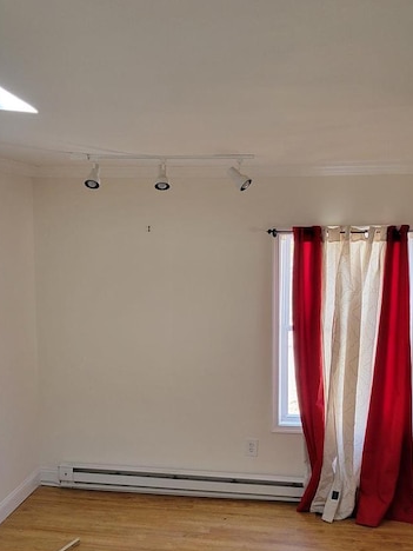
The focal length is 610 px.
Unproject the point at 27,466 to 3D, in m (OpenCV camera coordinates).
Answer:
(-1.40, 1.50, 4.73)

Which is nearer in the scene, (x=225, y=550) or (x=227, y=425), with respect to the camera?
(x=225, y=550)

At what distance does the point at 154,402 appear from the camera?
15.5ft

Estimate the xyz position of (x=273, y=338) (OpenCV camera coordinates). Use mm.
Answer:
(497, 469, 4511)

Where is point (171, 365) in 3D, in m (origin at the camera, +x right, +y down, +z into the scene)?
(-0.27, 0.69, 4.66)

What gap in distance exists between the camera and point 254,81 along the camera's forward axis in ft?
6.42

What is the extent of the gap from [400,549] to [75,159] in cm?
331

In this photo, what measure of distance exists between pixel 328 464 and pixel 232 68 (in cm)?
335

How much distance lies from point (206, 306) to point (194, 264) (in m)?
0.33

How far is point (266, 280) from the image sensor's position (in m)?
4.49

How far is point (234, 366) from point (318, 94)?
9.15 ft

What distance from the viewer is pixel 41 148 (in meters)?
3.63

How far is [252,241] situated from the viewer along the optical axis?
4.48 metres

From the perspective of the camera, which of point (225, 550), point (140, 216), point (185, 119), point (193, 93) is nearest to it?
point (193, 93)

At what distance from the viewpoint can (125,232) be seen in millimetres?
4627

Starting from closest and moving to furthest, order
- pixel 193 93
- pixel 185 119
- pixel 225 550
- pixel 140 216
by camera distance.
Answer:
pixel 193 93 → pixel 185 119 → pixel 225 550 → pixel 140 216

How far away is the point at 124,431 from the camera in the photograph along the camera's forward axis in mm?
4783

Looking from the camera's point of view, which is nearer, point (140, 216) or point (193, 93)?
point (193, 93)

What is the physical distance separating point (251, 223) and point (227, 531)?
2.18 m

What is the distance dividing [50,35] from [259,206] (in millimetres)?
3018

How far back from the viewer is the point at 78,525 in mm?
4205

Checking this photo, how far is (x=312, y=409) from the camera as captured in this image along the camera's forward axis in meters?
4.38
